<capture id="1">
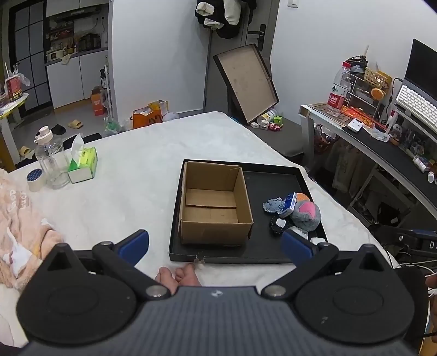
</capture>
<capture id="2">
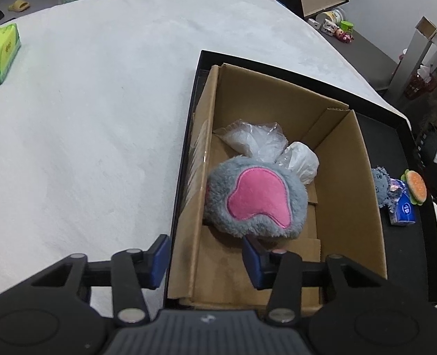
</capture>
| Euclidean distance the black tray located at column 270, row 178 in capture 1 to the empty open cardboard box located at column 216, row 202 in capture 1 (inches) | 9.3 |
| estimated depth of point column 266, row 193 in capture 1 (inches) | 25.0 |
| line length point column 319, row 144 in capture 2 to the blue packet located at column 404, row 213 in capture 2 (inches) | 7.0 |
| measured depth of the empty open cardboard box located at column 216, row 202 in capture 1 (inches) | 22.5 |
